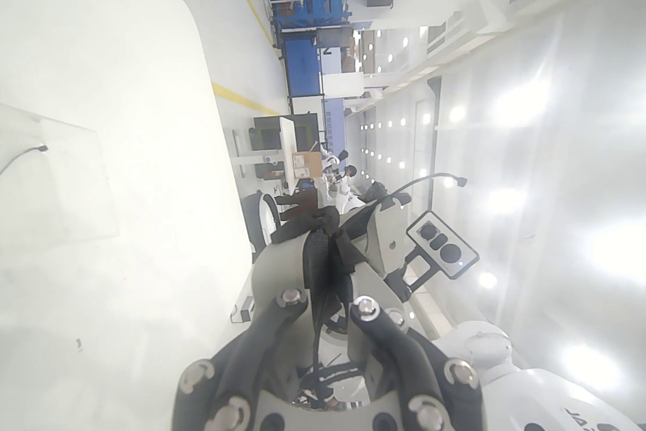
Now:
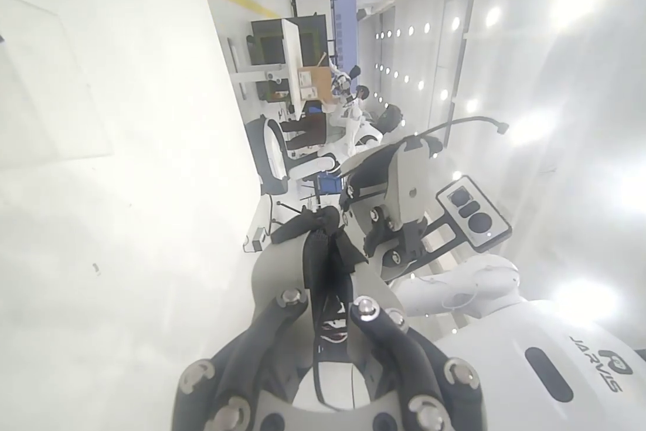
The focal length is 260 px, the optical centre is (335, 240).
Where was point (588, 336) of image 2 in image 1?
[585, 408]
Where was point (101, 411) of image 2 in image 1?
out of view
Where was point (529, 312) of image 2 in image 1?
[523, 382]
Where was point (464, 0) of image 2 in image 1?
[432, 102]
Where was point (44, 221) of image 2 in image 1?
[44, 299]
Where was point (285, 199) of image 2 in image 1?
hidden
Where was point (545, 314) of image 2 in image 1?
[538, 384]
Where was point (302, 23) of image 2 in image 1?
[297, 119]
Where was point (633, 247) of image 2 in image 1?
[625, 310]
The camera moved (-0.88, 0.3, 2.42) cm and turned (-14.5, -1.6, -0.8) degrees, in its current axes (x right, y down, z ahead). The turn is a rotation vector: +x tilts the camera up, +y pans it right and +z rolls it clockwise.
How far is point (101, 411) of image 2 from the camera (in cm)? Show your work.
Same point in image 1: out of view, so can't triangulate
Estimated depth ~ 22.5 cm
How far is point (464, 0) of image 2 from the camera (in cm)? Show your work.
Same point in image 1: (432, 102)
Lens distortion: small
With the camera's turn undone = (432, 102) rotated by (14.5, 1.6, 0.8) degrees = (463, 1)
Parallax in x = 463 - 464 = -1 px, too small to triangulate
Estimated depth ~ 493.4 cm
